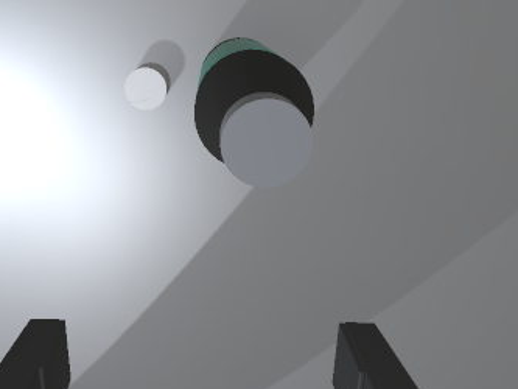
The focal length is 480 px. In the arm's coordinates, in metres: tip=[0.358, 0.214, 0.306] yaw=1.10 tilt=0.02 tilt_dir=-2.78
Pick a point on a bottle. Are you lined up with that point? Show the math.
Bottle: at (259, 120)
Going straight down, the gripper lands at: (208, 127)
Gap right in the picture ≈ 0.016 m
Gap up in the picture ≈ 0.041 m
Picture right, in the arm's axes = (cos(yaw), sin(yaw)) = (cos(1.10), sin(1.10)) = (0.454, 0.891)
Picture up, in the arm's axes = (-sin(yaw), cos(yaw)) = (-0.891, 0.454)
Move = gap right · picture right + gap up · picture up = 0.016 · (0.454, 0.891) + 0.041 · (-0.891, 0.454) = (-0.029, 0.033) m
Goal = tip + move = (0.358, 0.214) + (-0.029, 0.033) = (0.329, 0.247) m
Distance to move = √((-0.029)² + 0.033²) = 0.044 m
Lined up (within 0.02 m)? 0.044 ≥ 0.02, so no
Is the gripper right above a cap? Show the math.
Cap: at (147, 86)
Going straight down, the gripper lands at: (208, 127)
Gap right in the picture ≈ -0.037 m
Gap up in the picture ≈ 0.031 m
Picture right, in the arm's axes = (cos(yaw), sin(yaw)) = (cos(1.10), sin(1.10)) = (0.454, 0.891)
Picture up, in the arm's axes = (-sin(yaw), cos(yaw)) = (-0.891, 0.454)
Move = gap right · picture right + gap up · picture up = -0.037 · (0.454, 0.891) + 0.031 · (-0.891, 0.454) = (-0.044, -0.019) m
Goal = tip + move = (0.358, 0.214) + (-0.044, -0.019) = (0.314, 0.195) m
Distance to move = √((-0.044)² + (-0.019)²) = 0.048 m
Lined up (within 0.02 m)? 0.048 ≥ 0.02, so no
